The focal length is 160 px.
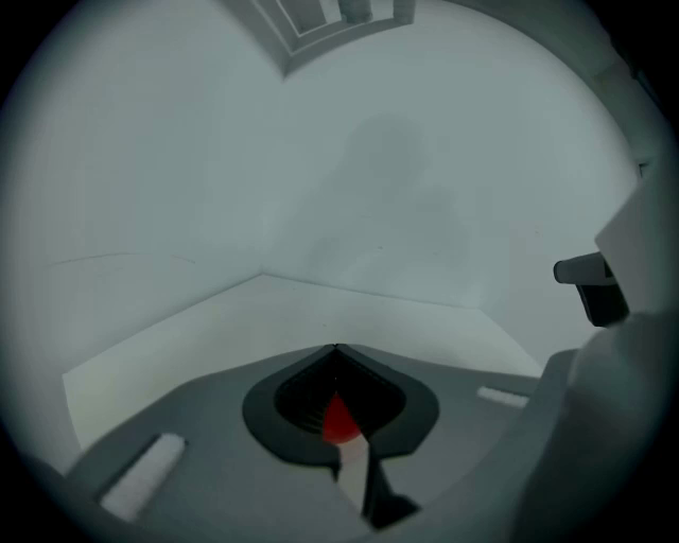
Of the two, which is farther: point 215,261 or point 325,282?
point 325,282

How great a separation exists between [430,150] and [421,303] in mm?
489

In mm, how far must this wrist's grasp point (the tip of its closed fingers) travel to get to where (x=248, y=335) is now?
244

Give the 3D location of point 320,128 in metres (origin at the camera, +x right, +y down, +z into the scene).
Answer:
(-0.060, -0.469, 0.430)

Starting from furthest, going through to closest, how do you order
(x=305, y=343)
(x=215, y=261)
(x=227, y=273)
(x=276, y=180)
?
1. (x=276, y=180)
2. (x=227, y=273)
3. (x=215, y=261)
4. (x=305, y=343)

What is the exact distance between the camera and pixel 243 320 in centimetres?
30.1

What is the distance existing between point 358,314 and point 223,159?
1.779 ft

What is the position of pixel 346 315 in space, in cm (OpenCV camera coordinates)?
(1.8, 11.2, 37.8)

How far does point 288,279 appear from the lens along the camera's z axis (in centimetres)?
55.8

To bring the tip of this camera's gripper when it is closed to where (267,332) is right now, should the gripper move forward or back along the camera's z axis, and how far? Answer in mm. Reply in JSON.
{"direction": "forward", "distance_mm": 173}

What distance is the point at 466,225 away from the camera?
41.7cm

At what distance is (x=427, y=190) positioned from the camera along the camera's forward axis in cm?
42.1

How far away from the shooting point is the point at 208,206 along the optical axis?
323 millimetres

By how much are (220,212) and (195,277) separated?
0.601ft

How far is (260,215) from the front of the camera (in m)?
0.53

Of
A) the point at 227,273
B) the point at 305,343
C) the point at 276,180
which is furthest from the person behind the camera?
the point at 276,180

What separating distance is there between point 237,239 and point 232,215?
7.4cm

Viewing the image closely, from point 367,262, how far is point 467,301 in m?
0.38

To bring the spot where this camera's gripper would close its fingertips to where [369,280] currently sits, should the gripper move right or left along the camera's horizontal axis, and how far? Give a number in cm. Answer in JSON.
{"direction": "right", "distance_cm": 9.2}

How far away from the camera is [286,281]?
53.9 cm

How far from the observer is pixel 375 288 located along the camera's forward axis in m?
0.52

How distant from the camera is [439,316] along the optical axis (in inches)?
15.90

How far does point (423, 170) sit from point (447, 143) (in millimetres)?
133

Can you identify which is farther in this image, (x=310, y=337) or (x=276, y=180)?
(x=276, y=180)

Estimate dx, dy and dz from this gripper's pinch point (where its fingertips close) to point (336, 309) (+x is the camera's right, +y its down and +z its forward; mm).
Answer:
(-14, 49, 293)

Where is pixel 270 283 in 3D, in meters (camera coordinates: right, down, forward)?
(-0.228, 0.048, 0.504)
